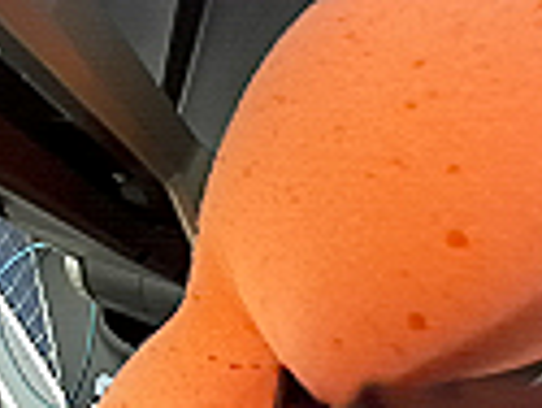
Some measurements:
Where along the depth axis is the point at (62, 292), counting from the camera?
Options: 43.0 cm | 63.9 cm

43.0 cm

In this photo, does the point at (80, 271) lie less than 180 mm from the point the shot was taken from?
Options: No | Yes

No

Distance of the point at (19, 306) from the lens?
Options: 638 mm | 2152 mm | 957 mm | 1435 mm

957 mm

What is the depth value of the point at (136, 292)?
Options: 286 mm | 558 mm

286 mm

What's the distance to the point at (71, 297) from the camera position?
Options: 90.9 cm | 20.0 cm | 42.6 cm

42.6 cm

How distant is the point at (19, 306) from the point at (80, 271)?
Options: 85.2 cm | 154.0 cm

85.2 cm

